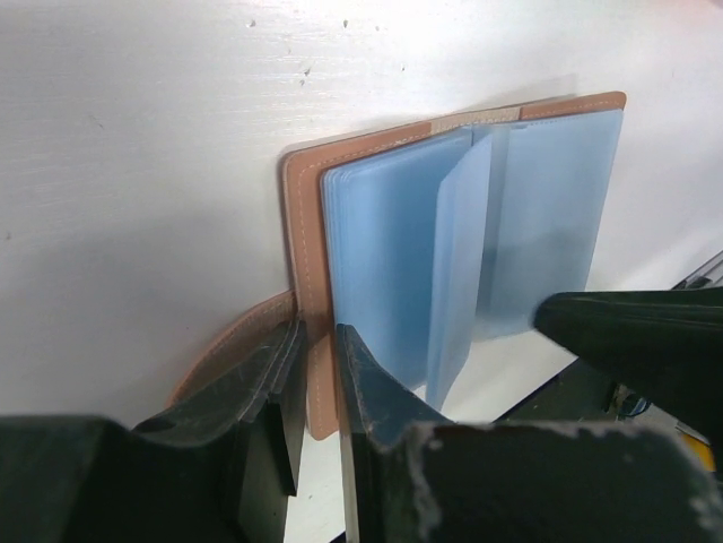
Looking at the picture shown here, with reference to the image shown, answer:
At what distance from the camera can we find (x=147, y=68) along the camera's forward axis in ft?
0.33

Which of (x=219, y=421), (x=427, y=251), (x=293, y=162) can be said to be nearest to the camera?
(x=219, y=421)

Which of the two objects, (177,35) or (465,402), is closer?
(177,35)

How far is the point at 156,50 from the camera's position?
100 mm

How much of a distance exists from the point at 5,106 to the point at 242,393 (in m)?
0.07

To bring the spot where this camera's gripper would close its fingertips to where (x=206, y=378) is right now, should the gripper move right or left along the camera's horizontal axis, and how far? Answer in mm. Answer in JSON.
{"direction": "left", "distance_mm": 31}

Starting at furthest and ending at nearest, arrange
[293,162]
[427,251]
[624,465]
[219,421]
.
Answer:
[427,251]
[293,162]
[219,421]
[624,465]

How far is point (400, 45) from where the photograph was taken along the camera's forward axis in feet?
0.47

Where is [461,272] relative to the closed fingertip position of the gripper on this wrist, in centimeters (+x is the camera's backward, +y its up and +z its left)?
(-3.6, 1.8, -5.0)

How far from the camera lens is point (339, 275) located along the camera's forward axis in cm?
14.7

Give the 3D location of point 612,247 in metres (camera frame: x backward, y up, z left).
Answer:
(-0.313, 0.015, -0.156)

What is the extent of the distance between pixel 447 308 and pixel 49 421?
162mm

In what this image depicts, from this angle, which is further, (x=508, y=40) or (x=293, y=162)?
(x=508, y=40)

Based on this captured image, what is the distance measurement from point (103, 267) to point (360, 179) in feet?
0.23

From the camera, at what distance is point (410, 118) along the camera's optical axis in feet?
0.51

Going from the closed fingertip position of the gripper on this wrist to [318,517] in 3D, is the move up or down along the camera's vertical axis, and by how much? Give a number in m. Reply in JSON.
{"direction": "down", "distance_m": 0.084}

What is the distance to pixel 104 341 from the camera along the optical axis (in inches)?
4.42

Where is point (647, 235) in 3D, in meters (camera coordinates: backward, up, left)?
(-0.353, 0.025, -0.200)

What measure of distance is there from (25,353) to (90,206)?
35mm

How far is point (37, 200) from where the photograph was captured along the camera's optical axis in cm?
9.4

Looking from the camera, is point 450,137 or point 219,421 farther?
point 450,137

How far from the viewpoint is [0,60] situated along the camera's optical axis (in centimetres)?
8.3

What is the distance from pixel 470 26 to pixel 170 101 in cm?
10.4

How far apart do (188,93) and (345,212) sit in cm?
5.2

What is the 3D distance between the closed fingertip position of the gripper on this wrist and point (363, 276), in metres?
0.02

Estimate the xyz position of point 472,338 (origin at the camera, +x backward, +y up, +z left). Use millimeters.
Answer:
(-215, -29, -48)

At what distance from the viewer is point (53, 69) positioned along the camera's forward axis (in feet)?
0.29
